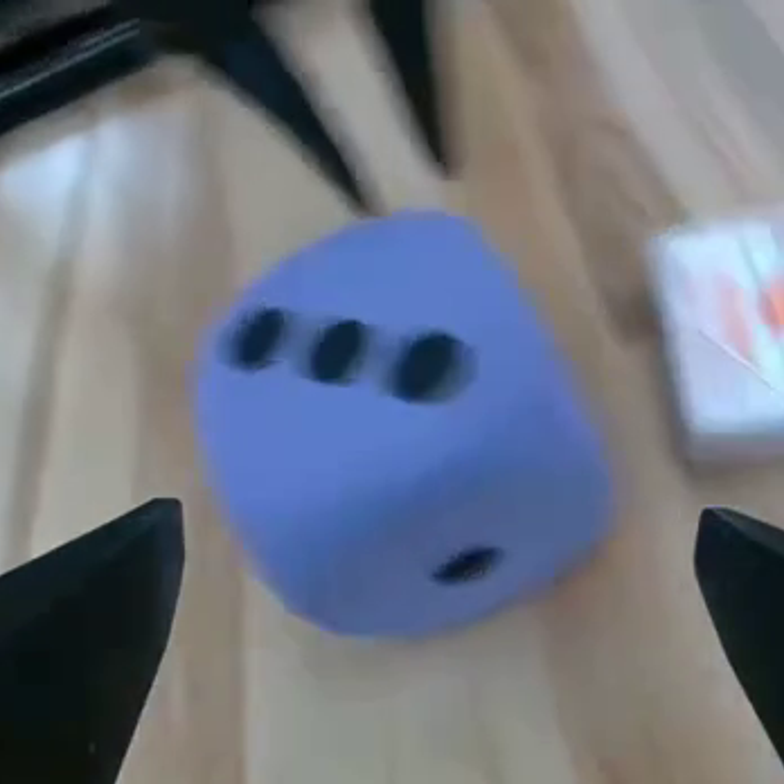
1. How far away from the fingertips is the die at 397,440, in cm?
~3.6 centimetres
